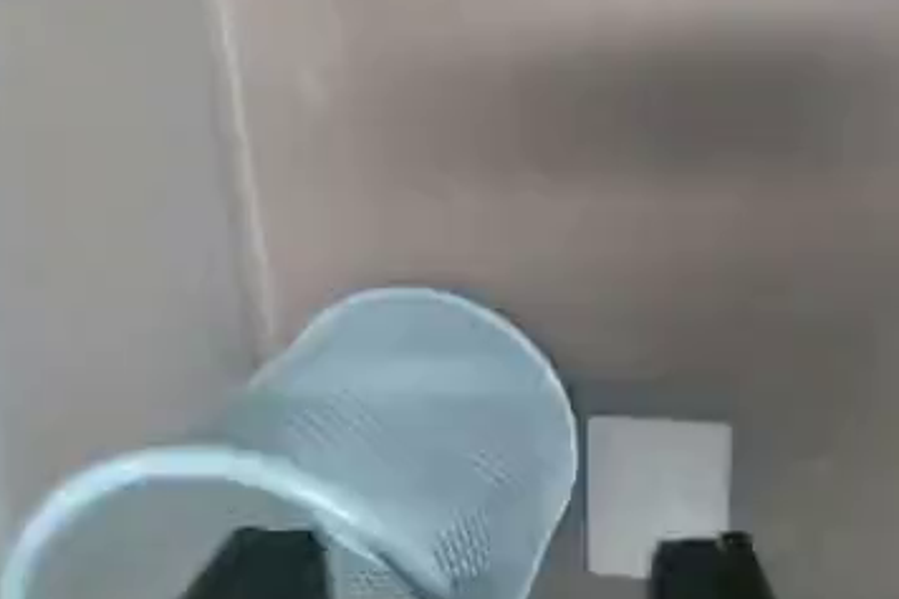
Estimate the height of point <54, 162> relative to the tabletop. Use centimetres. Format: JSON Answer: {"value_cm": 5.5}
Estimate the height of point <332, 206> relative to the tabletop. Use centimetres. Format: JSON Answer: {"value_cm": 0.0}
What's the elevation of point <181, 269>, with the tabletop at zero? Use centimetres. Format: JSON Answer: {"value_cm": 2.2}
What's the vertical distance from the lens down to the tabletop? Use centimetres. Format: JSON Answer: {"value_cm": 22.5}
